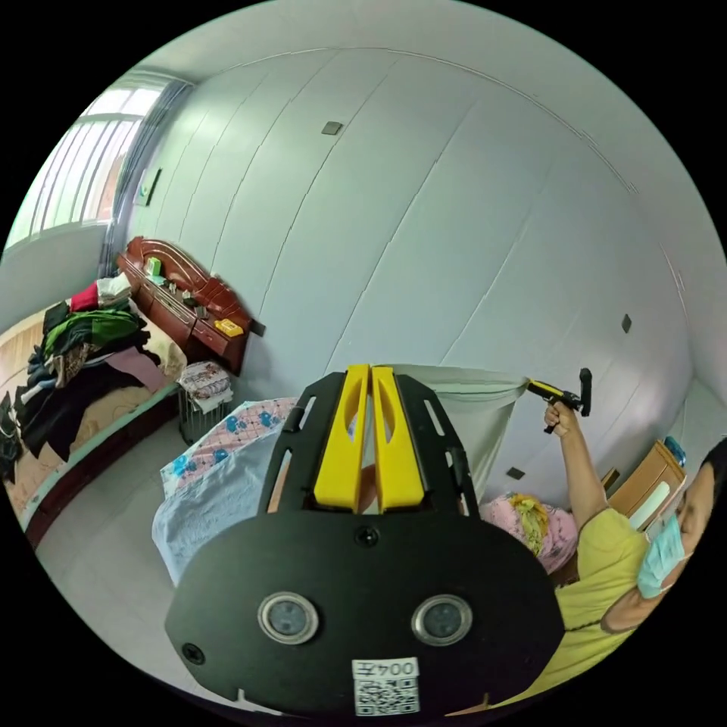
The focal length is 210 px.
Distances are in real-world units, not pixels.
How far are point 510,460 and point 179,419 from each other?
382.2cm

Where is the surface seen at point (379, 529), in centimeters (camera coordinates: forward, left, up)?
(4.9, -0.3, -4.4)

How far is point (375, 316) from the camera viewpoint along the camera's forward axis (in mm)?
1701

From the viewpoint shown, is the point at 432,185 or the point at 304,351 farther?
the point at 304,351

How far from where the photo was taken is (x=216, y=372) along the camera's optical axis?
193.3 centimetres

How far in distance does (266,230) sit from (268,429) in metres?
1.77

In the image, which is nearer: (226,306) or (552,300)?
(552,300)

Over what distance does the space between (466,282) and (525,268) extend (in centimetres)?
53.0

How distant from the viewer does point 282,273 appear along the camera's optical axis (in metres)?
1.75

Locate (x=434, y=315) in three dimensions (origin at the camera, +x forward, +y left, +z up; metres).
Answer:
(1.594, -0.515, 0.420)

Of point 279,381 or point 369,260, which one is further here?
point 279,381

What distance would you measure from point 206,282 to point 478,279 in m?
2.84

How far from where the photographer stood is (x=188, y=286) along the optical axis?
80.39 inches

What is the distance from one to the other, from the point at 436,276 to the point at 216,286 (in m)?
2.31

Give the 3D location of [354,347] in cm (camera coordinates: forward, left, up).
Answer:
(183.4, 12.3, 19.0)

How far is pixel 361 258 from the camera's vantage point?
5.133 feet

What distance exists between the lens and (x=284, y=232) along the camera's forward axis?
5.337 feet

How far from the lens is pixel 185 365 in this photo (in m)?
1.81

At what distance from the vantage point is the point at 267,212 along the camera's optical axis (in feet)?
5.20

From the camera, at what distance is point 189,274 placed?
2.01m

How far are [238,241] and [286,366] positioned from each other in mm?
1428
